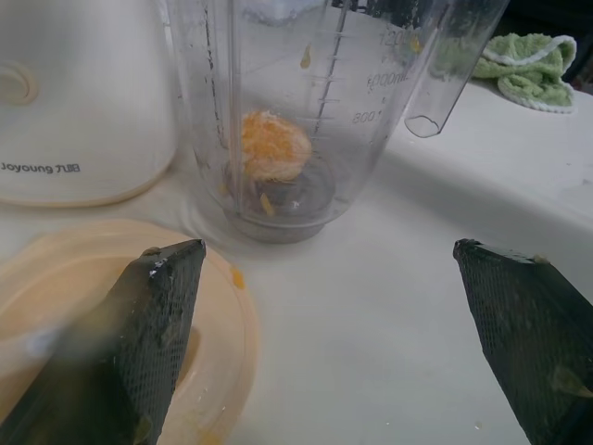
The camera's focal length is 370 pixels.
Estimate depth: the yellow lid at (64,277). A rough figure will do.

17 cm.

From the camera's point of view, is the spot at pixel (44,23) or the spot at pixel (165,123) farther away?

The spot at pixel (165,123).

From the camera, how far is the spot at pixel (573,299)? A rough figure will do.

6 cm.

The spot at pixel (165,123) from the yellow lid at (64,277), distance? A rough figure will do.

11 cm.

Seen from the camera, which is farther off, the spot at pixel (309,41) or the spot at pixel (298,128)?

The spot at pixel (298,128).

Which of the two, the spot at pixel (93,39) or the spot at pixel (288,74), is further from the camera?

The spot at pixel (93,39).

